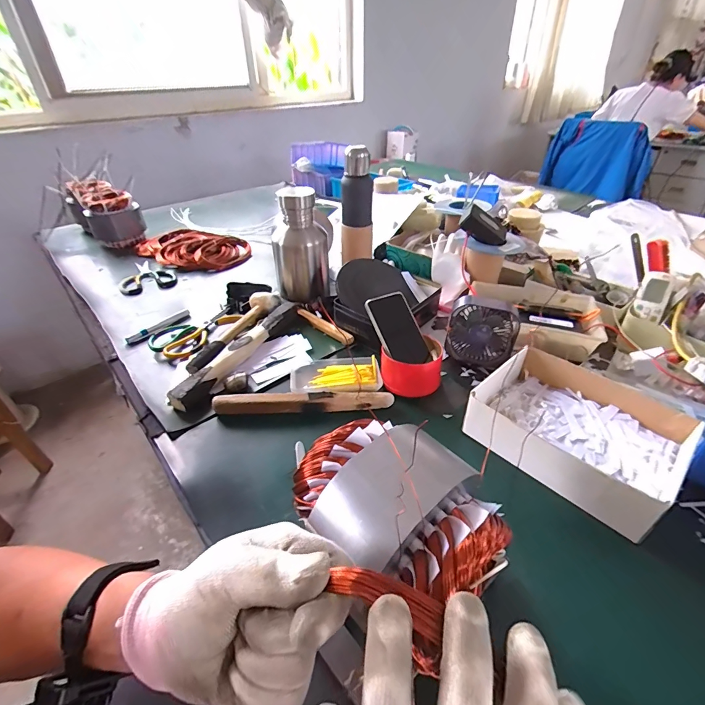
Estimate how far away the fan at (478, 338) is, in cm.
69.5
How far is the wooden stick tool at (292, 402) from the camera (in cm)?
60.1
